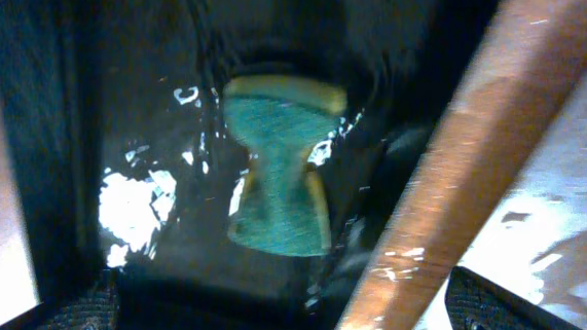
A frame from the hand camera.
How far are the point at [565, 279] and the point at [66, 241] from each other? (in meters)
Answer:
0.326 m or so.
Distance of the point at [576, 292] relative to the point at [280, 211]? (in meters)
Answer:
It's about 0.207 m.
What distance separates the point at [194, 255] from the point at [489, 166]? (in meters)
Answer:
Approximately 0.195 m.
Find the distance between the point at [280, 211] and the camera. (in meters)
Answer:
The camera is 0.174 m from the point at [280, 211].
